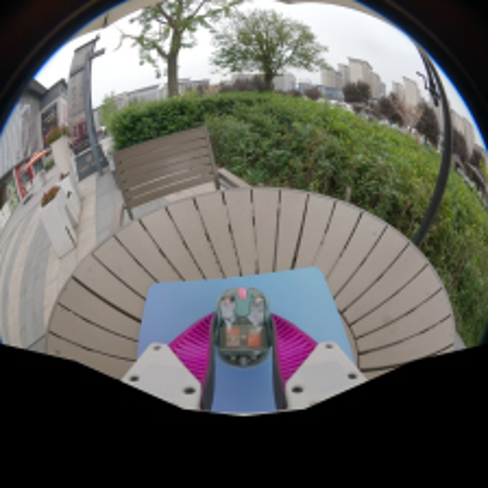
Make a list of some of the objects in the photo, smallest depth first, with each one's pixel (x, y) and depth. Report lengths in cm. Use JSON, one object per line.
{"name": "blue mouse pad", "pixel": [301, 297], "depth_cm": 24.3}
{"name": "brown slatted chair", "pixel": [149, 171], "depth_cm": 75.1}

